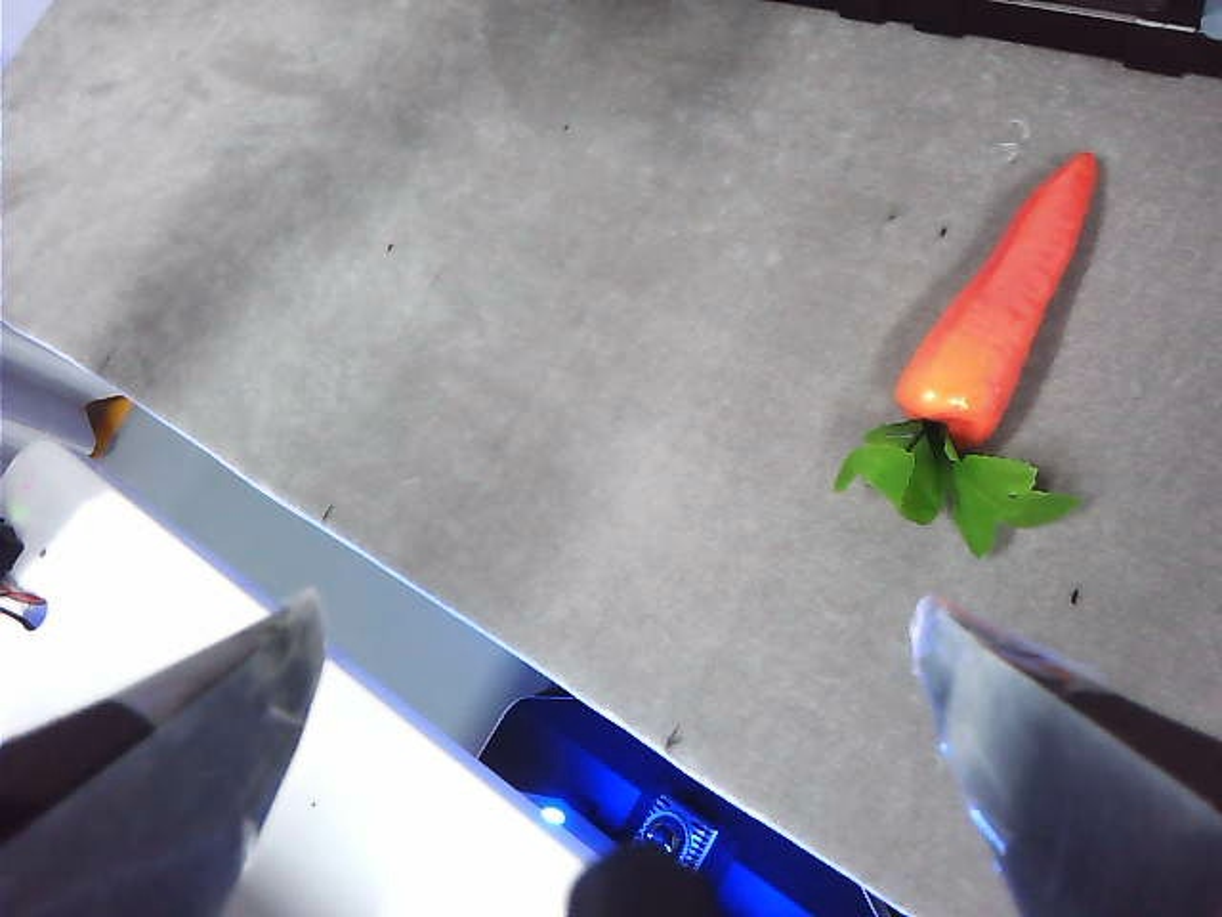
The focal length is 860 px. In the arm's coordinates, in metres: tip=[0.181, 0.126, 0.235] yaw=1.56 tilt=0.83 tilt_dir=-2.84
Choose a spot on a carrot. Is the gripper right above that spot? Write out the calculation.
Carrot: at (1005, 308)
Going straight down, the gripper lands at: (806, 751)
Error right in the picture ≈ 0.092 m
Error up in the picture ≈ 0.157 m
Picture right, in the arm's axes = (cos(yaw), sin(yaw)) = (cos(1.56), sin(1.56)) = (0.011, 1.000)
Picture up, in the arm's axes = (-sin(yaw), cos(yaw)) = (-1.000, 0.011)
Move = error right * picture right + error up * picture up = 0.092 * (0.011, 1.000) + 0.157 * (-1.000, 0.011) = (-0.156, 0.094) m
Target = tip + move = (0.181, 0.126) + (-0.156, 0.094) = (0.025, 0.220) m
Length of the move = sqrt((-0.156)^2 + 0.094^2) = 0.182 m
Lined up (within 0.02 m)? 0.182 >= 0.02, so no
